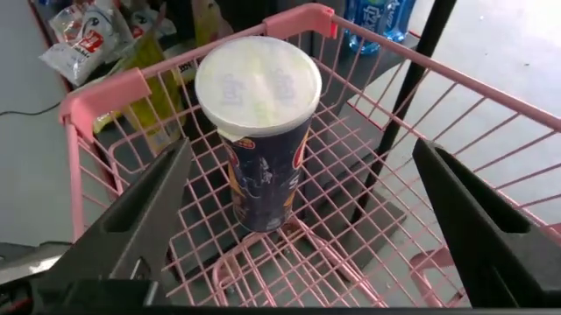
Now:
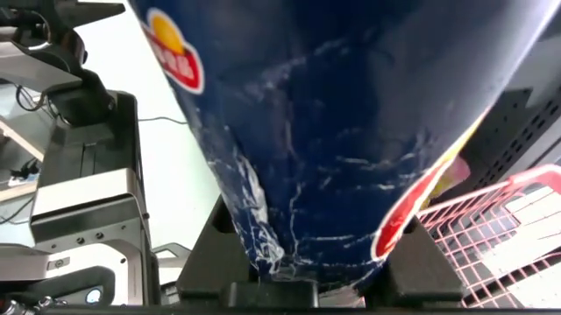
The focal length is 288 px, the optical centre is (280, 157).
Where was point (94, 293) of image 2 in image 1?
out of view
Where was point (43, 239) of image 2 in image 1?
out of view
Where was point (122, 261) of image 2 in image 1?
out of view
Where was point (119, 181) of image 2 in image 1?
out of view
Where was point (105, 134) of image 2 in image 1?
out of view
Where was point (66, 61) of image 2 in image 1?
out of view
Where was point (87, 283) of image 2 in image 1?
out of view
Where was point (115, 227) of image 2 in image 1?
out of view
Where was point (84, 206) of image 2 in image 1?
out of view
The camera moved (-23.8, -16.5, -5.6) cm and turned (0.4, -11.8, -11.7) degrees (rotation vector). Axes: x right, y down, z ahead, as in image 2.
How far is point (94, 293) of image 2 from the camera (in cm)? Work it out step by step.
In image 1: out of view, so can't triangulate
Depth by eye ≈ 35.9 cm
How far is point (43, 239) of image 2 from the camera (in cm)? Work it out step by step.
In image 1: out of view, so can't triangulate
Depth by eye ≈ 40.0 cm
